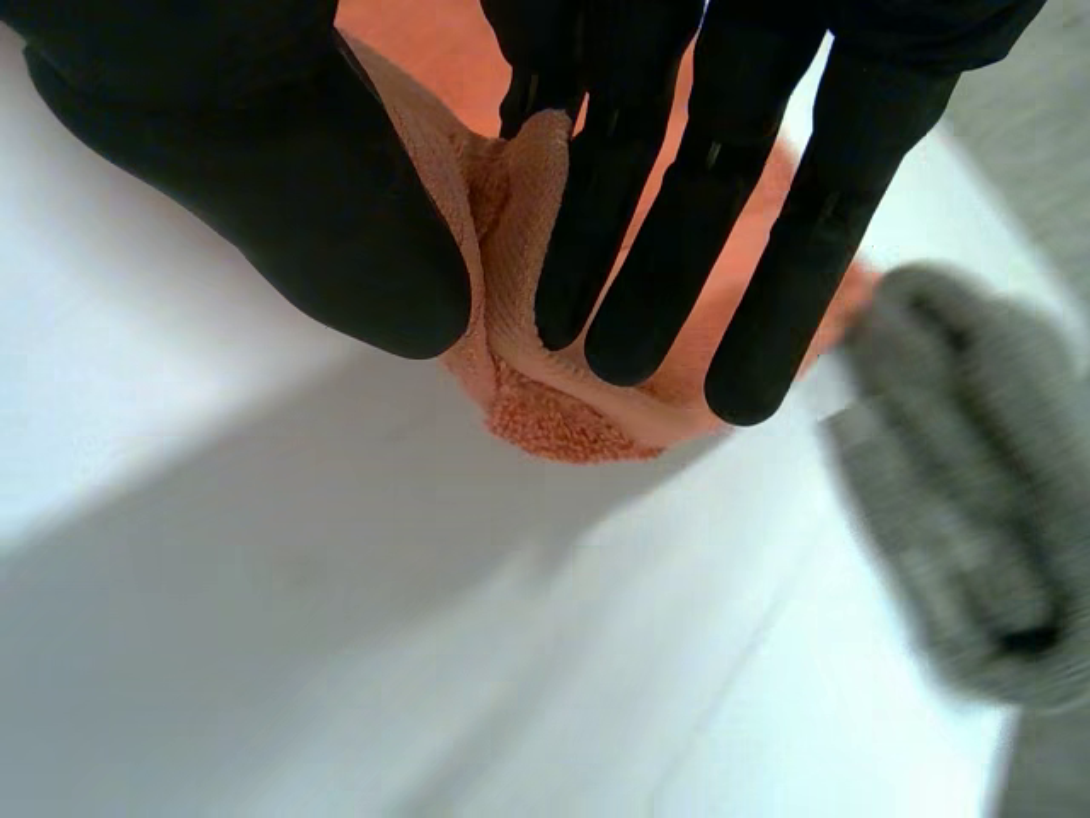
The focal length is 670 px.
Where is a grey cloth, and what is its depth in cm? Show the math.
Position in the image: (963, 447)
Opposite edges: (959, 276), (959, 684)
Apparent span = 684 − 276 = 408 px
Real span ≈ 17.1 cm
Distance = focal length × real span ÷ apparent span = 670 × 17.1 ÷ 408 = 28.1 cm
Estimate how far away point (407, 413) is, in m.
0.210
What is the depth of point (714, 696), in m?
0.227
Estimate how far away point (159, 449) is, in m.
0.171
